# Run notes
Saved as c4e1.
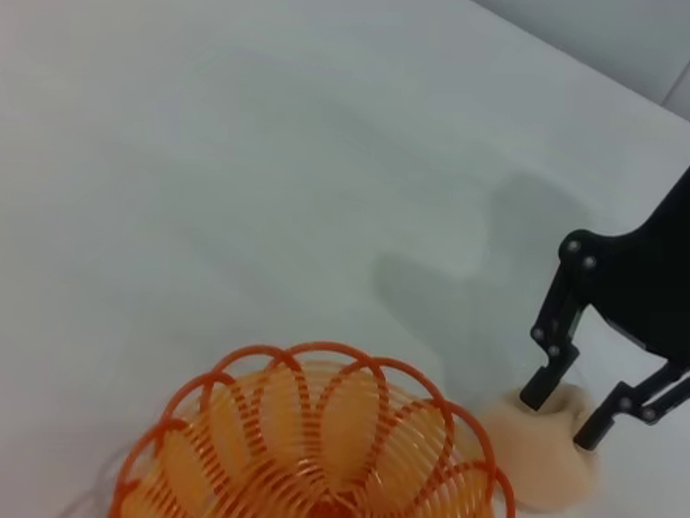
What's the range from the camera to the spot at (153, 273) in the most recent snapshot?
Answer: 0.440 m
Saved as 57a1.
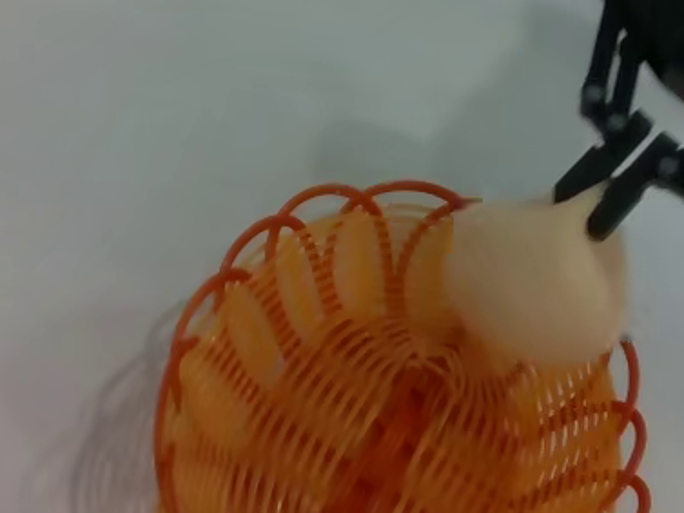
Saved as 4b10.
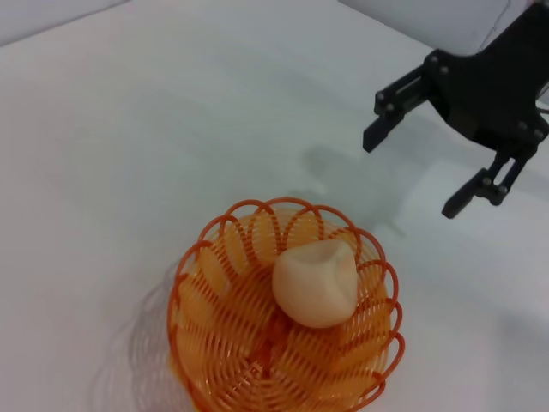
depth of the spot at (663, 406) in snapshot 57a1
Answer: 0.408 m
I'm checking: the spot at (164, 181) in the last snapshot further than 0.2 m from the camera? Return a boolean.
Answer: True
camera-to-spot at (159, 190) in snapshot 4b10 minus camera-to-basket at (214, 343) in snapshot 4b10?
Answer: 0.106 m
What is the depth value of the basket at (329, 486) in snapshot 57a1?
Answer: 0.303 m
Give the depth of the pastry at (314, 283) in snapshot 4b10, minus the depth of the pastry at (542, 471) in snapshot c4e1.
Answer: -0.109 m
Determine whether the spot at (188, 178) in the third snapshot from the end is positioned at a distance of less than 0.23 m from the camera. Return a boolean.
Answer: False
